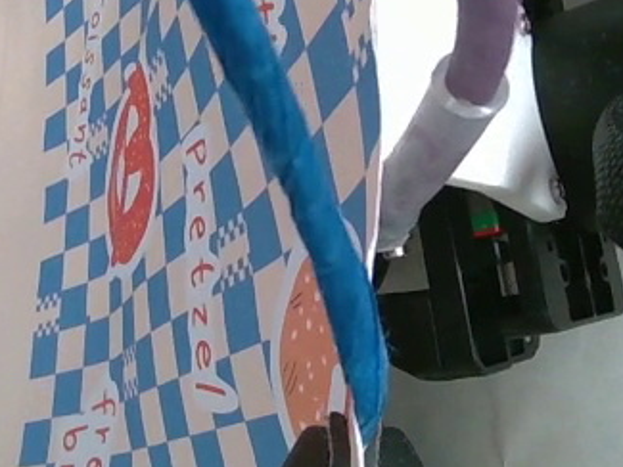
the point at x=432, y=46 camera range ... 14.2 centimetres
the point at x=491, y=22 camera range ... 8.7 centimetres
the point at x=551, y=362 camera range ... 35.9 centimetres
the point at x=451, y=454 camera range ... 34.6 centimetres
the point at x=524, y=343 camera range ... 19.5 centimetres
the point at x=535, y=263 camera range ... 17.0 centimetres
